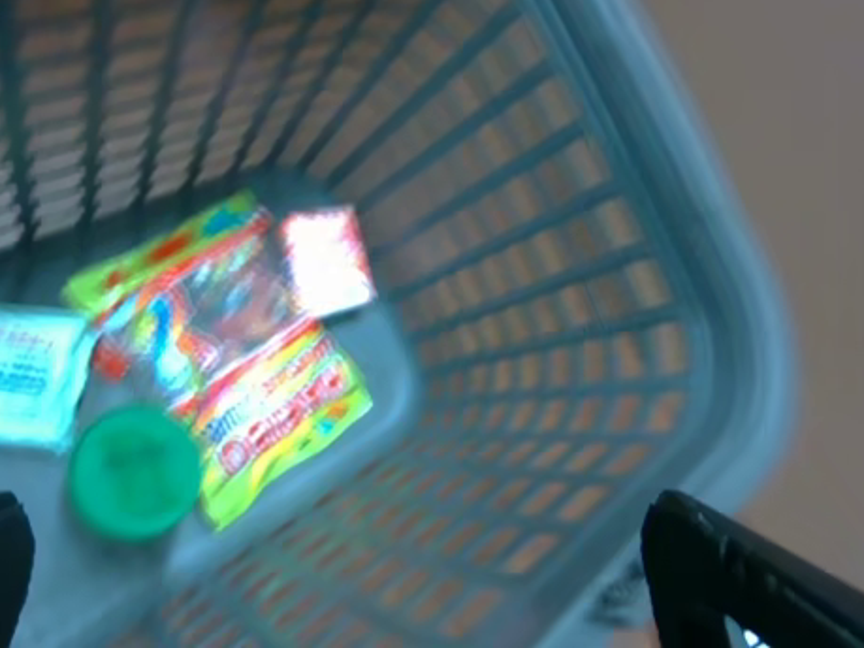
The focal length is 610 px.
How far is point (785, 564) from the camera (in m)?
0.072
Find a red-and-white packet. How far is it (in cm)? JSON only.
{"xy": [319, 232], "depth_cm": 44.8}
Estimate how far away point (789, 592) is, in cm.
6.7
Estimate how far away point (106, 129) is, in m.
0.304
